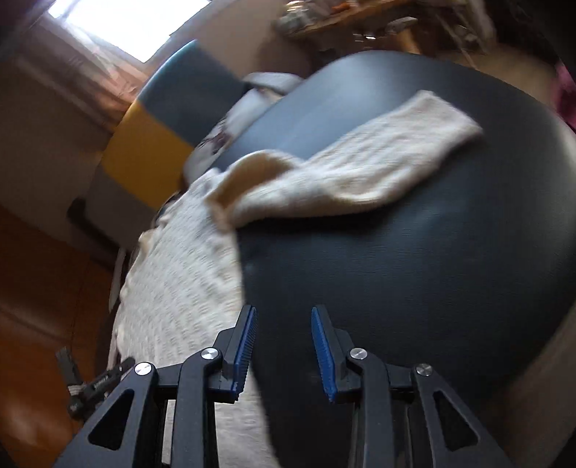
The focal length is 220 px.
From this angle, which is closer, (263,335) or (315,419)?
(315,419)

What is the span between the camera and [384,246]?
0.16m

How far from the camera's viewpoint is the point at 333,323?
157 millimetres

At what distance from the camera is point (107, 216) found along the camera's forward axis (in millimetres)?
955

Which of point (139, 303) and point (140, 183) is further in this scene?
point (140, 183)

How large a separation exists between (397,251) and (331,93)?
0.981 ft

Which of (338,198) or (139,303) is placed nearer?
(338,198)

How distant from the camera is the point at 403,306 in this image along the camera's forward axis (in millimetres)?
132

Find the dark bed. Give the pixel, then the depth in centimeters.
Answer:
[416,270], 13.7 centimeters

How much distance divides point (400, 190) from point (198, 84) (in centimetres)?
96.7

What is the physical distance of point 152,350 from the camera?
0.28 m

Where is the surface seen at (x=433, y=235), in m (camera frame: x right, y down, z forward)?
(0.106, -0.001, 0.138)

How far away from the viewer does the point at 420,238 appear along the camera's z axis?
0.474 ft

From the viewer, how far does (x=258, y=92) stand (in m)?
0.73

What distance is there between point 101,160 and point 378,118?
1.23 metres

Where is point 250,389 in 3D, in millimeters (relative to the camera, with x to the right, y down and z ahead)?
(-34, 143, 167)

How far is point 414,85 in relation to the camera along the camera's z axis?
0.21m

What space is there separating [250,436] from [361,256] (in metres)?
0.19
